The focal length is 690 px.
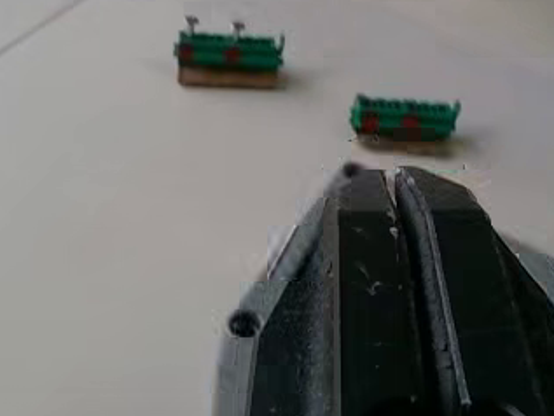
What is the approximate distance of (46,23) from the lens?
0.304 metres

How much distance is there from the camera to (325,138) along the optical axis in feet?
0.929

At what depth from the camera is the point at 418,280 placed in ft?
0.228

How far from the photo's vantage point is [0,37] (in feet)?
0.954

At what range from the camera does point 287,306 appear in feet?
0.228

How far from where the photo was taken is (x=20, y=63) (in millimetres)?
282

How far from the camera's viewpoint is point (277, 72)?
0.307 metres

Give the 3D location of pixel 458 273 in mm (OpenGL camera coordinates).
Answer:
(18, -6, -66)

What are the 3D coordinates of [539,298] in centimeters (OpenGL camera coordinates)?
(2.6, -0.9, -6.8)

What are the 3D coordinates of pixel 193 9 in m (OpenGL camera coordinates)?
(-0.040, 0.096, -0.328)

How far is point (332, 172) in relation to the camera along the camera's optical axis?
0.887ft

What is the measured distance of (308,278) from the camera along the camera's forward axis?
0.072 m
